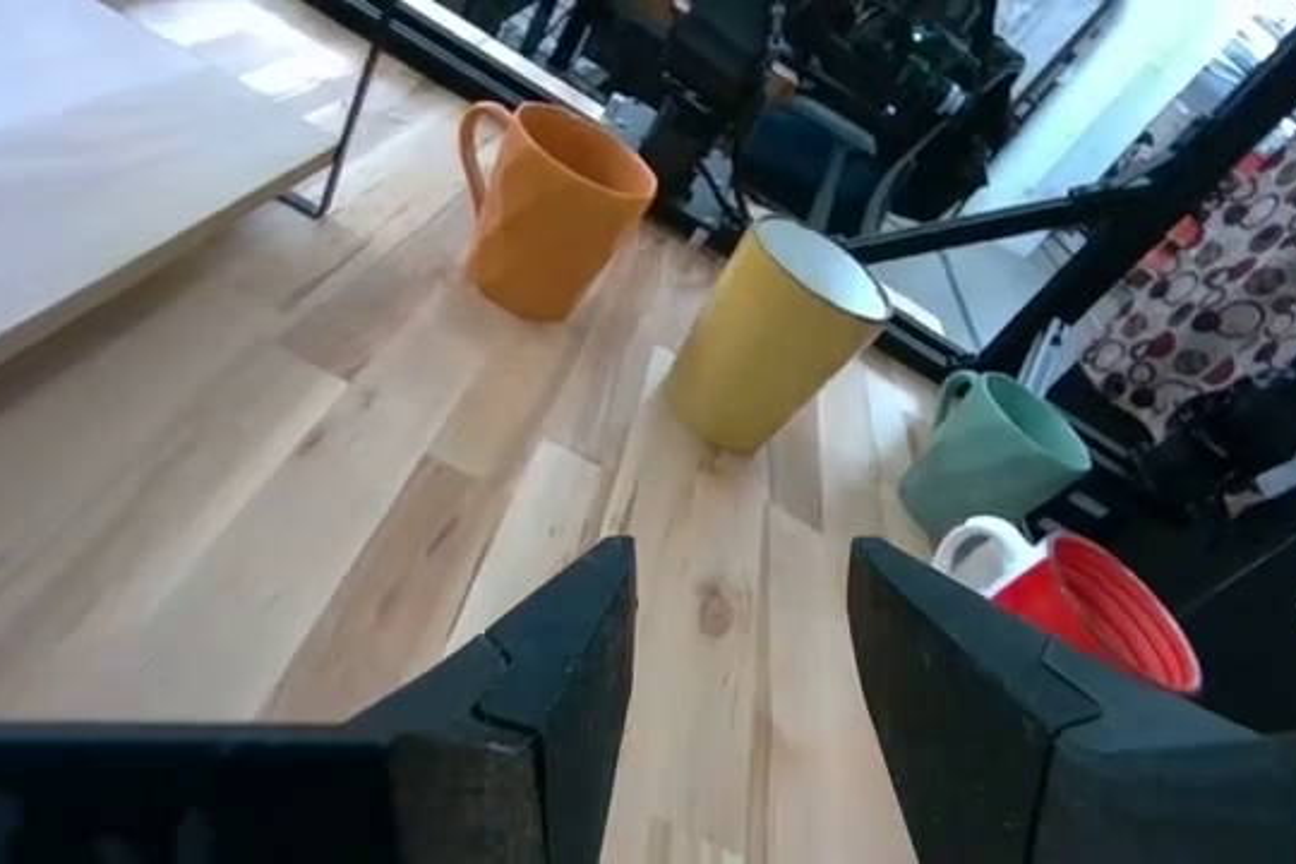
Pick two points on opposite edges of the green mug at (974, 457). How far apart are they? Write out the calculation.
Real span ≈ 12.3 cm
Edges: (907, 510), (1046, 402)
Span in the image = √((1046 − 907)² + (510 − 402)²) = 176 px
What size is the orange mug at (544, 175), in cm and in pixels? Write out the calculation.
Real span ≈ 11.6 cm
Edges: (470, 275), (587, 120)
Span in the image = √((587 − 470)² + (275 − 120)²) = 194 px
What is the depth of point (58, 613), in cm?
22.7
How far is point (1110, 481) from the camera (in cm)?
78.9
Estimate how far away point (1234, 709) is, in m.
2.268
